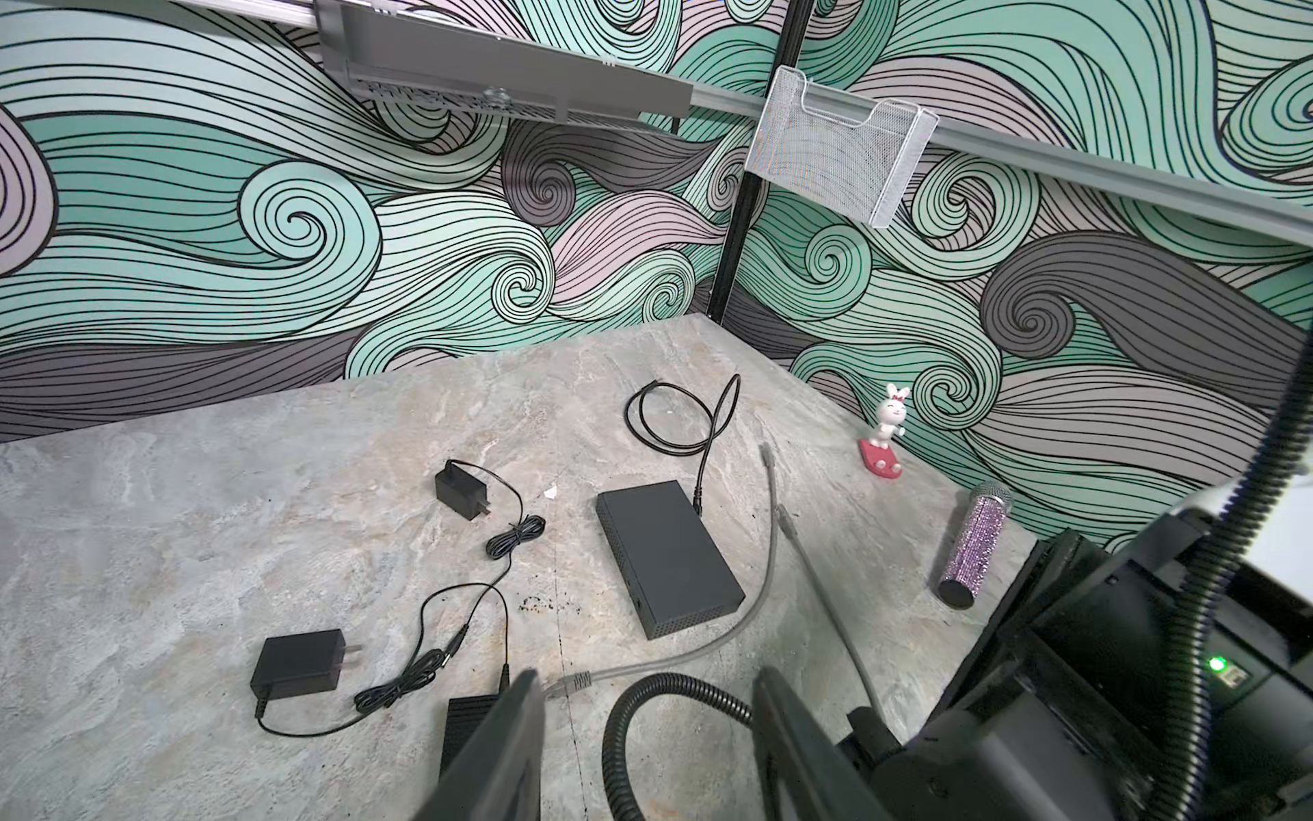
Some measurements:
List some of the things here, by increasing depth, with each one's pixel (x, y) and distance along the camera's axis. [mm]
black power adapter: [286, 666], 335 mm
black cable: [419, 671], 357 mm
black rectangular box: [676, 578], 454 mm
black power adapter: [455, 487], 481 mm
purple glitter tumbler: [961, 581], 514 mm
white bunny figurine: [890, 415], 697 mm
white wire mesh basket: [855, 157], 710 mm

